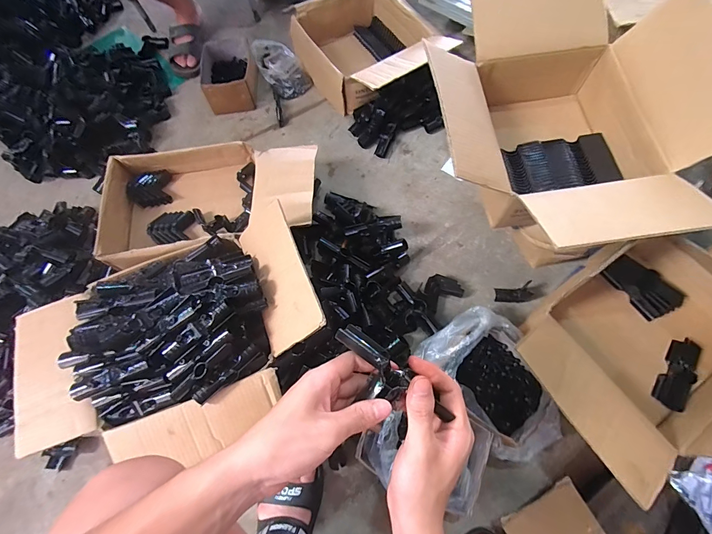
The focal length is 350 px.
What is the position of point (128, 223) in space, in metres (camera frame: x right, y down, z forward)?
(-0.553, -0.107, 0.851)

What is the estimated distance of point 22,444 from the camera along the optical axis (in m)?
0.58

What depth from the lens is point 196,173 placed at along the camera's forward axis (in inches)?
35.65

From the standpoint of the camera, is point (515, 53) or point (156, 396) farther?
point (515, 53)

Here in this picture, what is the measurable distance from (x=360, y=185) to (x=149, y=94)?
0.71 meters

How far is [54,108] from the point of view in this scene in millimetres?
916

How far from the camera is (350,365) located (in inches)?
13.03

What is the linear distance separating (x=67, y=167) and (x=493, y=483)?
4.174ft

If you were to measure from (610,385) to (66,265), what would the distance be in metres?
1.10

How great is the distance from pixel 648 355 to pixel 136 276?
0.99 m

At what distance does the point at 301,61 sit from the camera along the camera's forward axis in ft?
3.46

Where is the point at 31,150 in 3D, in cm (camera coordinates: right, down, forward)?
(-88.3, -31.8, 95.2)

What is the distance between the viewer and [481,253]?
834mm

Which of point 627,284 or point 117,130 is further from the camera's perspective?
point 117,130

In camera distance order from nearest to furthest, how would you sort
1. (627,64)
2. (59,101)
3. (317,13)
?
(627,64)
(59,101)
(317,13)

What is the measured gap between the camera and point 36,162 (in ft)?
3.12

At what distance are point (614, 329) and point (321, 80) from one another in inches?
38.11

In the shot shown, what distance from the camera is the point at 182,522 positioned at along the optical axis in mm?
246

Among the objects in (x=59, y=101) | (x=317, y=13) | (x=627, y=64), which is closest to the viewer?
(x=627, y=64)

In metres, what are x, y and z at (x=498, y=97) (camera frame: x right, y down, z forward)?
(0.315, -0.376, 0.776)

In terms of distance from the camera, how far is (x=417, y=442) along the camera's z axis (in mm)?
295

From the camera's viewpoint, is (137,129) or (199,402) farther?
(137,129)

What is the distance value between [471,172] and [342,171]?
0.47 meters
